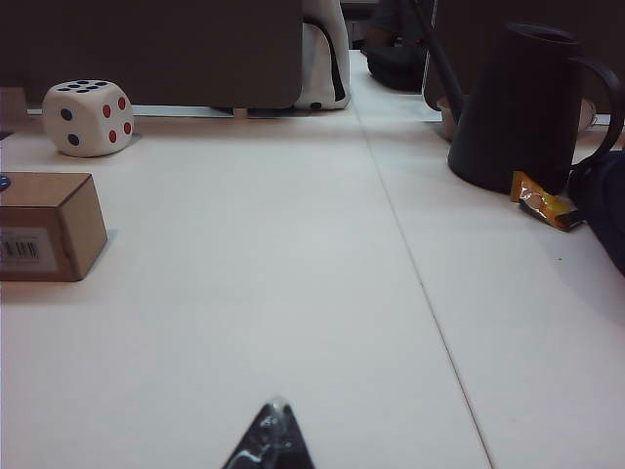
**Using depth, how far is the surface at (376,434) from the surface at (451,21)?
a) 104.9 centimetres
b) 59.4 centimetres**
b

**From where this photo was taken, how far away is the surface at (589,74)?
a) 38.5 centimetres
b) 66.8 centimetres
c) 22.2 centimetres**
b

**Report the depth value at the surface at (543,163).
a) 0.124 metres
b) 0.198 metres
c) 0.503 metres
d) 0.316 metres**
c

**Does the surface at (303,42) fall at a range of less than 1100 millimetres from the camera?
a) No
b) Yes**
b

